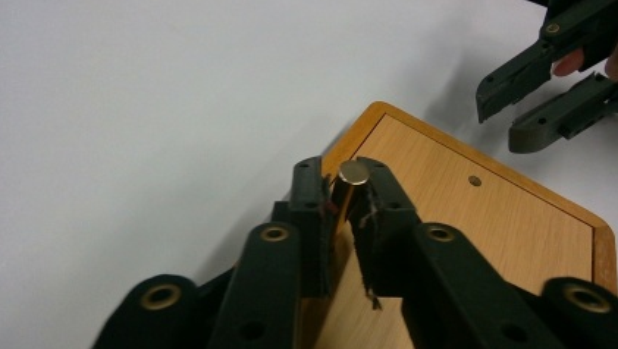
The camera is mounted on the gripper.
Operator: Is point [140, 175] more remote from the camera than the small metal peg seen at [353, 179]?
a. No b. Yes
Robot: b.
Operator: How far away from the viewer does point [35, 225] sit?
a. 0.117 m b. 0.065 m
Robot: a.
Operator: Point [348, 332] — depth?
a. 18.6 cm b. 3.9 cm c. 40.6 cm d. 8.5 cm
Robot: d.
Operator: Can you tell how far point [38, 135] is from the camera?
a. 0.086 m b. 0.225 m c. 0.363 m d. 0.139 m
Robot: d.
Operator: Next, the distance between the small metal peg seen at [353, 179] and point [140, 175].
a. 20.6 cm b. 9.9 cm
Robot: b.
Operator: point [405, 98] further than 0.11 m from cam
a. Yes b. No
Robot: a.
